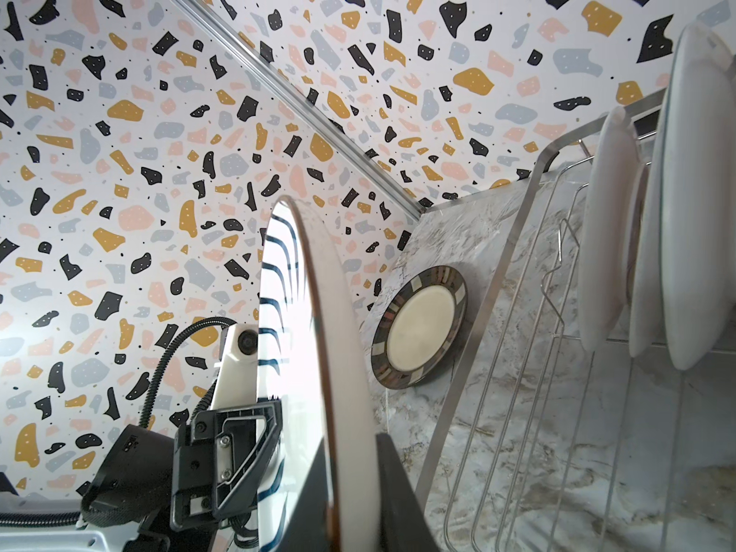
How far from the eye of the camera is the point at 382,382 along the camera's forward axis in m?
0.516

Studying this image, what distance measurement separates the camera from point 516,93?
469mm

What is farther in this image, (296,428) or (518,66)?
(518,66)

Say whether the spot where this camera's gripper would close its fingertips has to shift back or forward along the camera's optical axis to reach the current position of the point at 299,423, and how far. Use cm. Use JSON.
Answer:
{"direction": "forward", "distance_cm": 6.9}

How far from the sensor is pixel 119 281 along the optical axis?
62.5 cm

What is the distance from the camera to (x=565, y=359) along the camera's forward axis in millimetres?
337

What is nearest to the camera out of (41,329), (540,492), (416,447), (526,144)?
(540,492)

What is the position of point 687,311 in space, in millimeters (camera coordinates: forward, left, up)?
(161, -159, -16)

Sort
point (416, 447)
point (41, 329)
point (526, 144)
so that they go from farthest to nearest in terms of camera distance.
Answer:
point (41, 329) → point (526, 144) → point (416, 447)

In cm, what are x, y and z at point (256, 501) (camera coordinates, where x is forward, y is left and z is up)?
(21.2, 7.7, -14.5)

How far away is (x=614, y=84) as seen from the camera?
395 mm

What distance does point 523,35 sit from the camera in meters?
0.402

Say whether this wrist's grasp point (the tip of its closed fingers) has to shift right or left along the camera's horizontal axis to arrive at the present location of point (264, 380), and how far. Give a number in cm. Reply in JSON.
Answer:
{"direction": "left", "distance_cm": 7.3}

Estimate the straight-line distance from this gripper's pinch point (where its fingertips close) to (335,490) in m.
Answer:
0.038

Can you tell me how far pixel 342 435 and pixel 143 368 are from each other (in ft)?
2.515

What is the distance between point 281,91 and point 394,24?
1.144 feet

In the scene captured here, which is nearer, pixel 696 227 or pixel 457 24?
pixel 696 227

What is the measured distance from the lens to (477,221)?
1.979 ft

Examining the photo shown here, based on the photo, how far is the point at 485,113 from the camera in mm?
523

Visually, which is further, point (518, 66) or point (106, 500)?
point (518, 66)

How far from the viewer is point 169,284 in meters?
0.661

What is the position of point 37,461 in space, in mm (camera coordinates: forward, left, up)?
(573, 640, -335)

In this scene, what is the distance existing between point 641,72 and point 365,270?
1.991 feet

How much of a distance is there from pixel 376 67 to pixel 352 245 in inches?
15.28

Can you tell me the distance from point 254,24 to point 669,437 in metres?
0.841

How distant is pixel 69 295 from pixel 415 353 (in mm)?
685

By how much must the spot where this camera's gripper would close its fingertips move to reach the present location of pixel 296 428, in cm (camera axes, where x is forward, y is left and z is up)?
(7.3, 3.7, -2.8)
